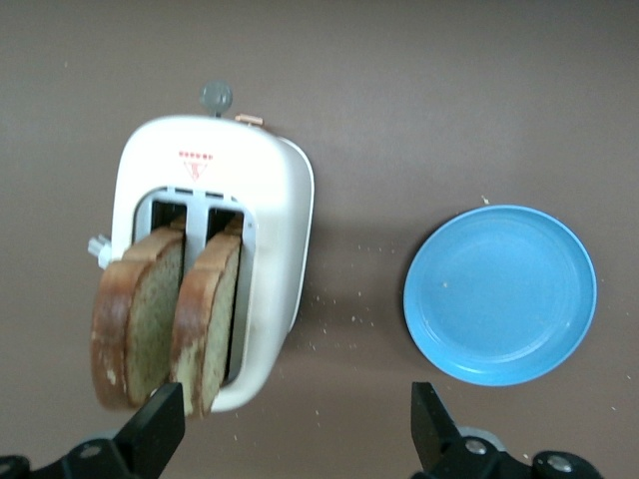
1. For this image, determine the depth of pixel (174, 60). Round it.
Pixel (174, 60) sits about 41 cm away.
2. Is pixel (564, 104) less than 70 cm away from where the picture was taken? Answer yes or no.
Yes.
3. Please tell me the depth of pixel (47, 172) as seen from the camera. Round it.
Around 43 cm.
4. which of pixel (280, 336) and pixel (572, 352) does the camera see from farther away
The more distant is pixel (572, 352).
5. how far away is pixel (341, 50) from the camera in this shot
Round it.
39 cm or so.
6. Give the depth of pixel (521, 25) relative to the camera. Round it.
It's roughly 38 cm from the lens.
